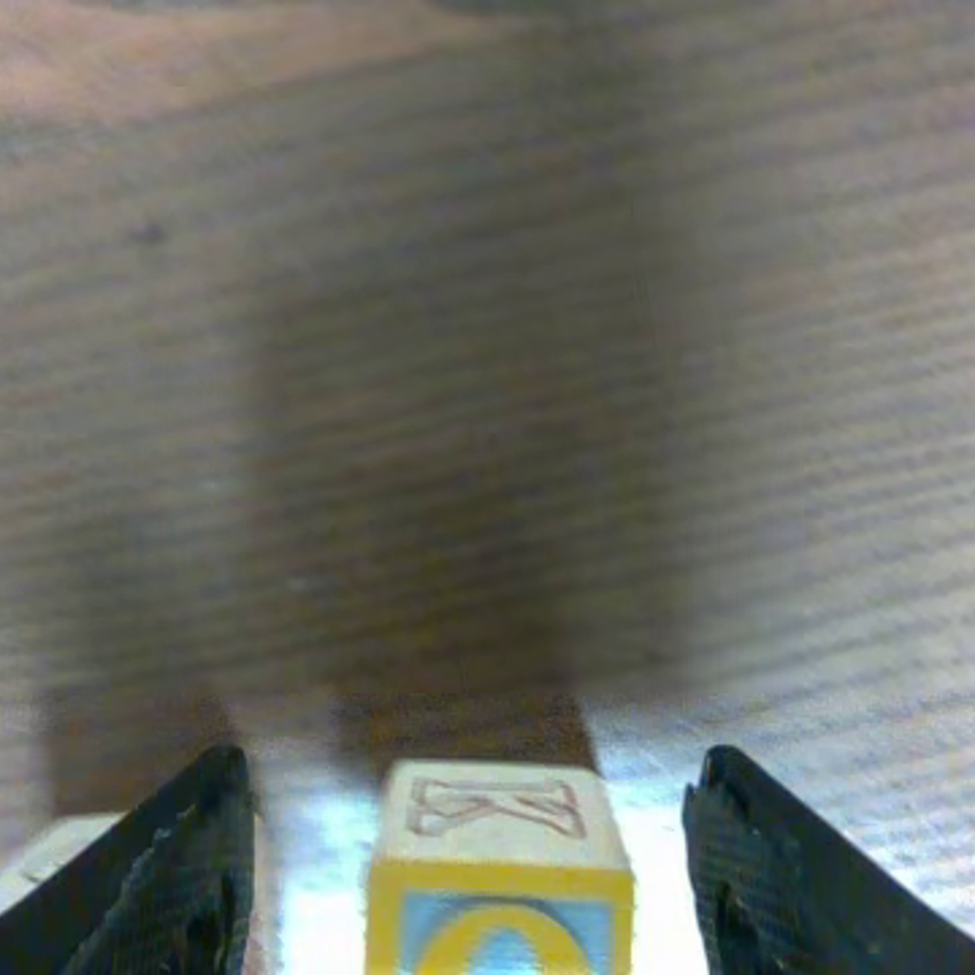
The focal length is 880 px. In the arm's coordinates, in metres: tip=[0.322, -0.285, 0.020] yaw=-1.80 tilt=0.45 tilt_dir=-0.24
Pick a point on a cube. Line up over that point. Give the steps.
Cube: pixel (502, 870)
Where the gripper would land: (455, 788)
Offset right in the picture ~ 0.005 m
Offset up in the picture ~ -0.005 m
Picture right, in the arm's axes = (cos(yaw), sin(yaw)) = (cos(-1.80), sin(-1.80)) = (-0.227, -0.974)
Picture up, in the arm's axes = (-sin(yaw), cos(yaw)) = (0.974, -0.227)
Move = offset right * picture right + offset up * picture up = 0.005 * (-0.227, -0.974) + (-0.005) * (0.974, -0.227) = (-0.006, -0.004) m
Goal = tip + move = (0.322, -0.285) + (-0.006, -0.004) = (0.316, -0.289) m
Distance to move = sqrt((-0.006)**2 + (-0.004)**2) = 0.007 m
Lined up before moving (within 0.02 m)? 0.007 < 0.02, so yes
